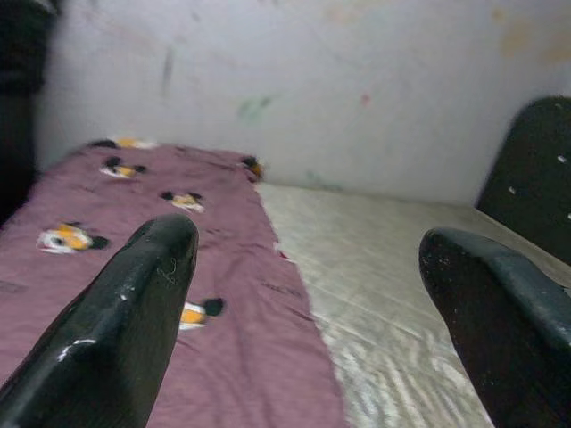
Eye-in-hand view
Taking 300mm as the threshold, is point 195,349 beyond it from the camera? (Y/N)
Y.
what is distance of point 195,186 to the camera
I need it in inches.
About 44.1in.
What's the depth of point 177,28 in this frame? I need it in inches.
About 44.8in.
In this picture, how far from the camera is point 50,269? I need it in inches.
About 26.9in.
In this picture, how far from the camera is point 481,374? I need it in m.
About 0.074m.
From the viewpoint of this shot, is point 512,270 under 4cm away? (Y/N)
N.
